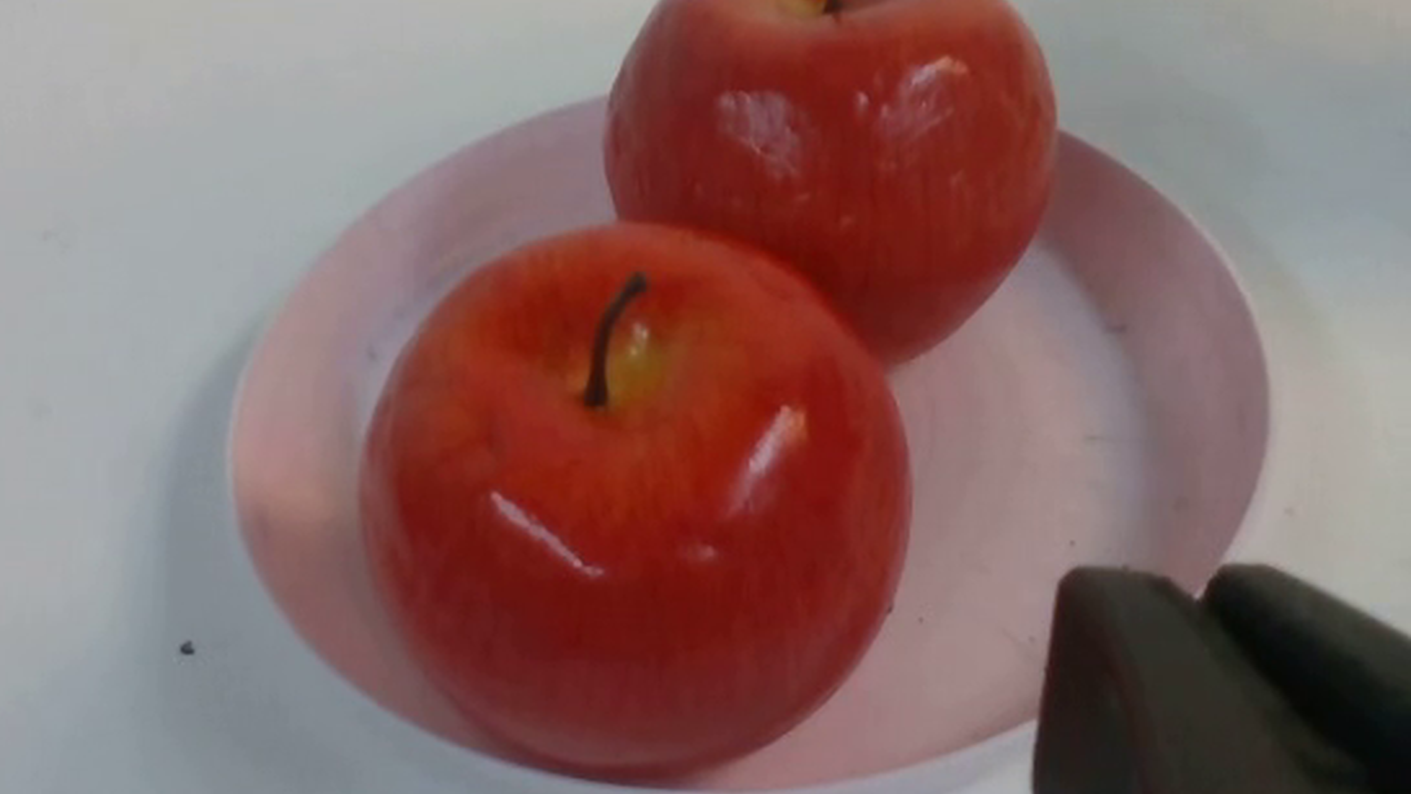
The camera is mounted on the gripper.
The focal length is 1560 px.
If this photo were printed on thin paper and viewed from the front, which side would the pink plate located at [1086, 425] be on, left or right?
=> right
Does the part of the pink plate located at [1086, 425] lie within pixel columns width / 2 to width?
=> yes
